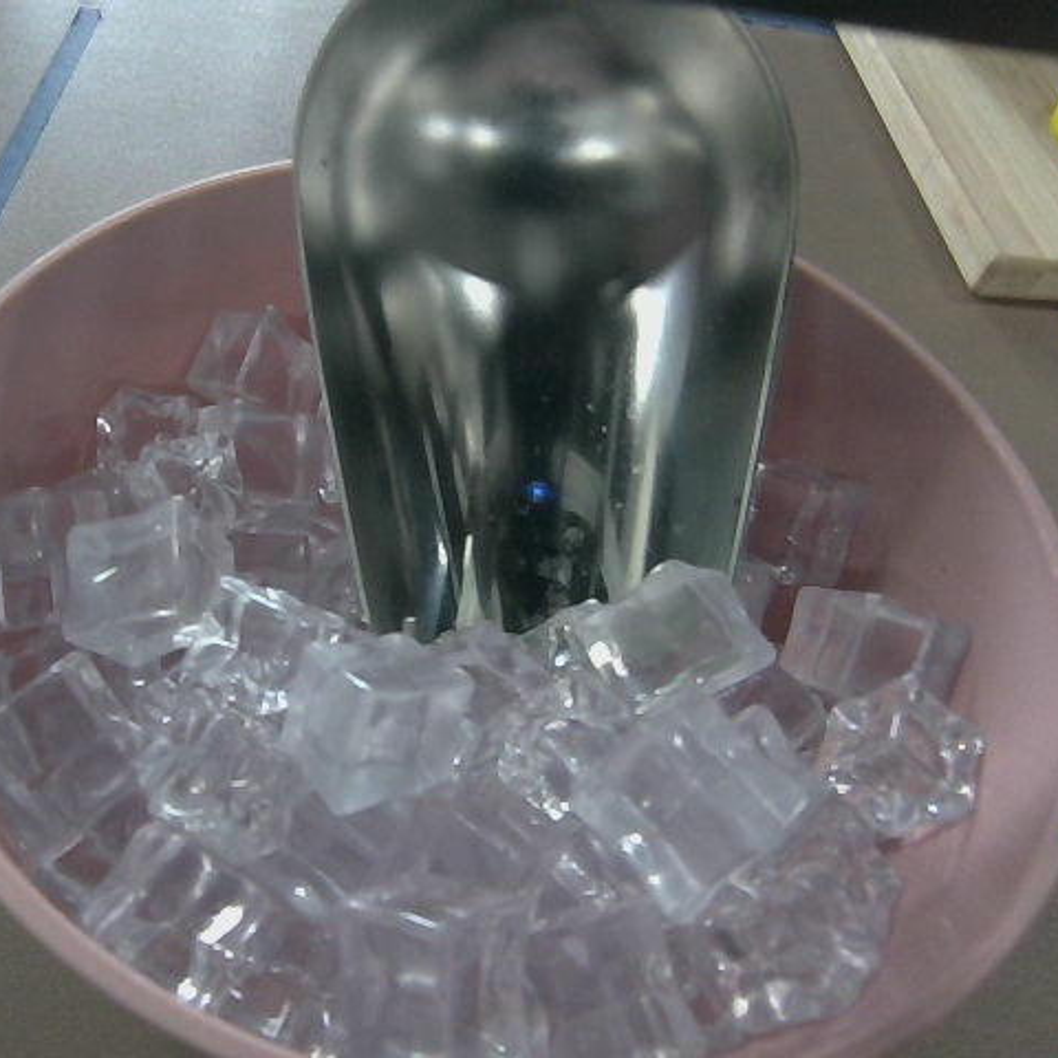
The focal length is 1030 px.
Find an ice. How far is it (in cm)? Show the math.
Position in the image: (851, 640)
Opposite edges: (861, 694), (888, 601)
Size in the image = sqrt((888 - 861)^2 + (694 - 601)^2) = 97 px
Actual size ≈ 2.0 cm
Distance = focal length * actual size / size in the image = 1030 * 2.0 / 97 = 21.2 cm
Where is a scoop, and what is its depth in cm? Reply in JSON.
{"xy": [523, 406], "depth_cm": 19.6}
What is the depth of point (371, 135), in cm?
18.8
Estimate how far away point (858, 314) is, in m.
0.214
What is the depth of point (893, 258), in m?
0.386
